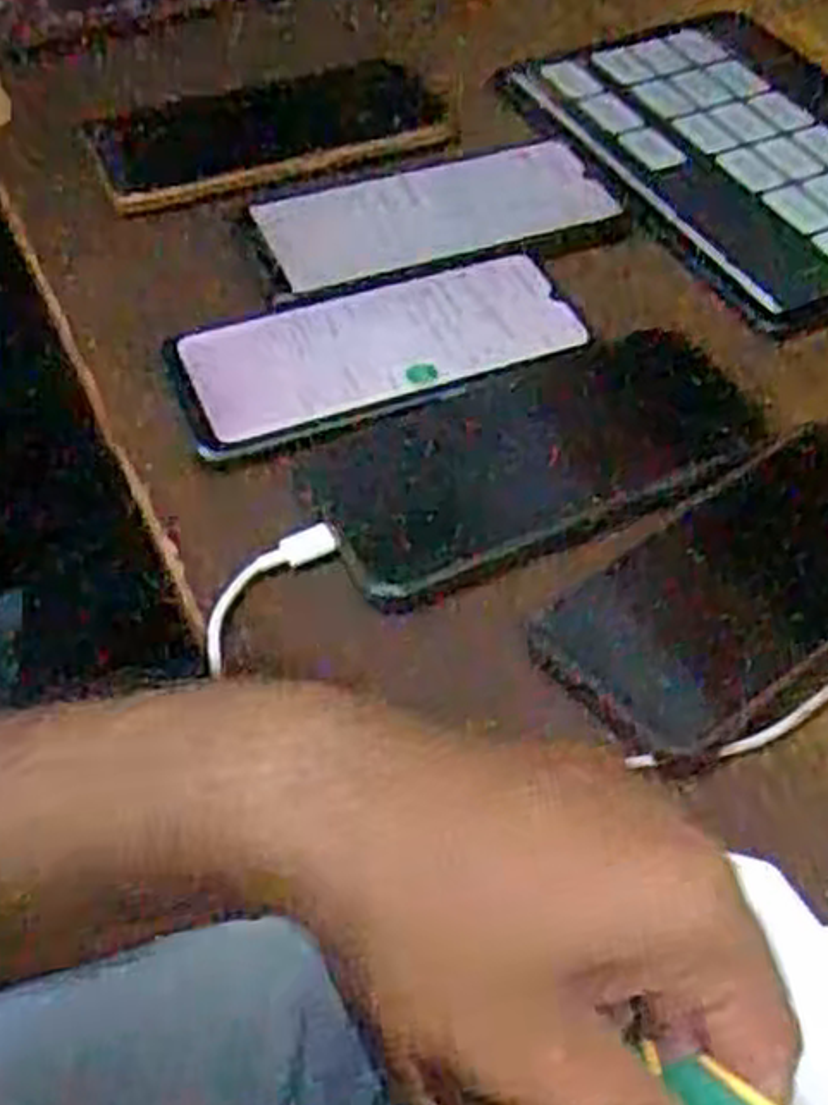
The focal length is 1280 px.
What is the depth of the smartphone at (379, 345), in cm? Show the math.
Edges: (186, 404), (564, 300)
Real size across the view: about 15.9 cm
Size in the image = sqrt((564 - 186)^2 + (404 - 300)^2) = 392 px
Depth = focal length * real size / size in the image = 1280 * 15.9 / 392 = 51.9 cm
